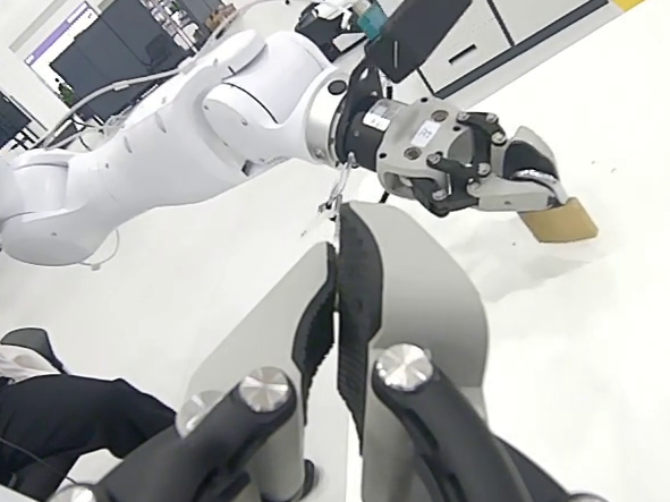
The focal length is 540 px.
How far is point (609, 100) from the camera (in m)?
0.477
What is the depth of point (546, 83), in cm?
55.9
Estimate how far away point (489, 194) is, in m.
0.362
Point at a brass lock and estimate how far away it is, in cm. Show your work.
Pixel: (565, 222)
Edge pixels: (532, 234), (589, 216)
Size in pixels = √((589 - 532)² + (234 - 216)²) = 60 px
True size ≈ 4.2 cm
Depth = focal length × true size / size in pixels = 540 × 4.2 / 60 = 37.8 cm
